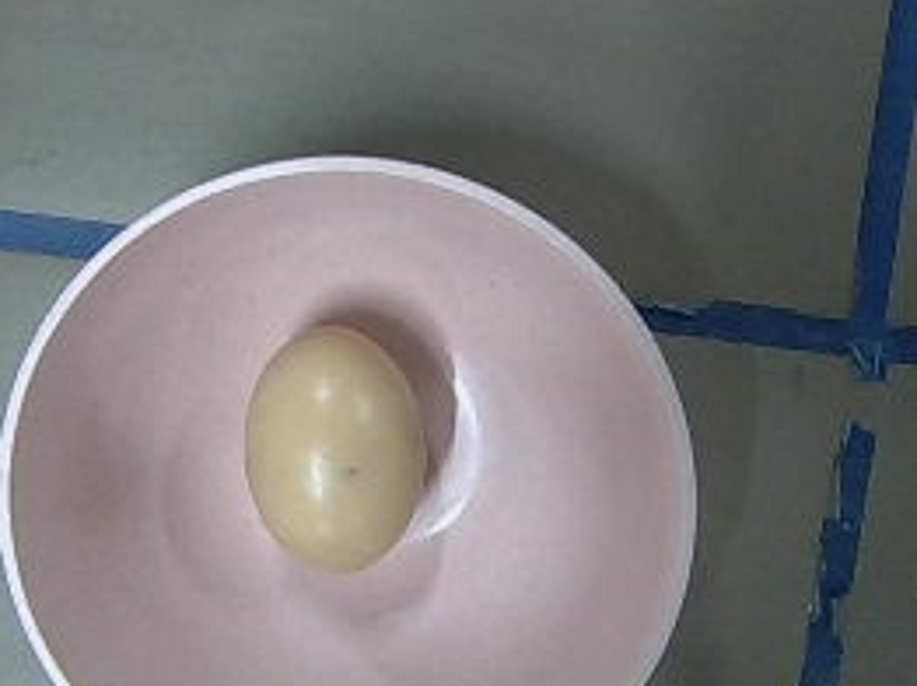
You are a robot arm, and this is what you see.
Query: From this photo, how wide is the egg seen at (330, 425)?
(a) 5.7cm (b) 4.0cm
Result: b
